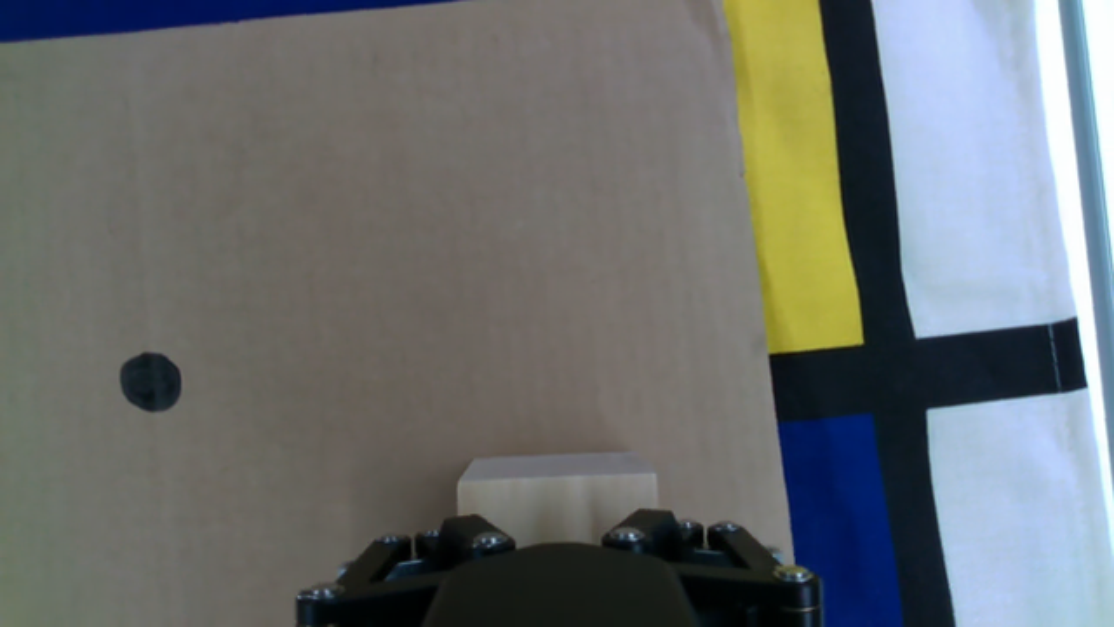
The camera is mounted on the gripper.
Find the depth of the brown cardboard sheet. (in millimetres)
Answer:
294
